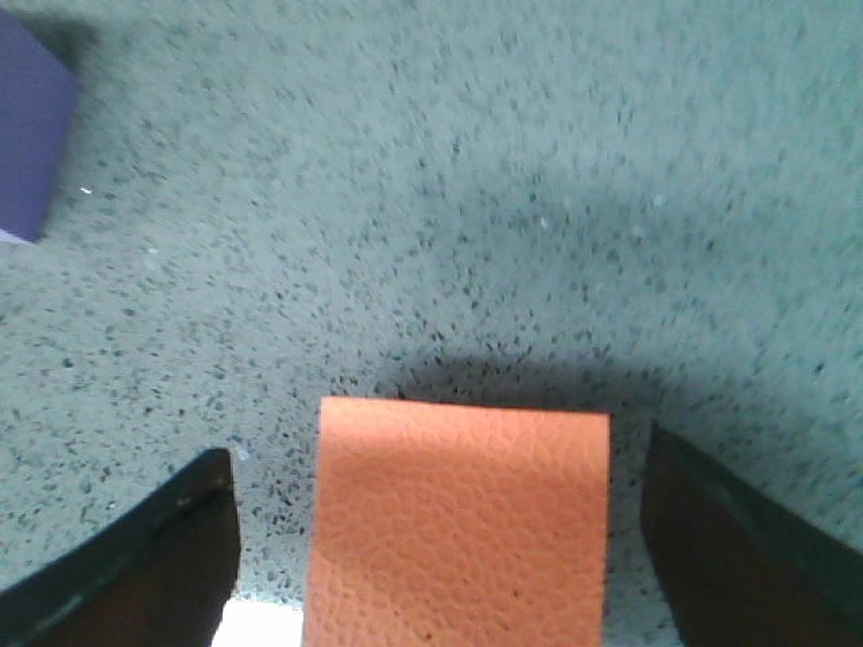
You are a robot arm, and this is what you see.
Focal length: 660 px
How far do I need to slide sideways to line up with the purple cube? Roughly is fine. Left by 12 cm.
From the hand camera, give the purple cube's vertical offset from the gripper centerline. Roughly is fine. Up by 6 cm.
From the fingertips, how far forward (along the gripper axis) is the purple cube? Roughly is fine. 12 cm.
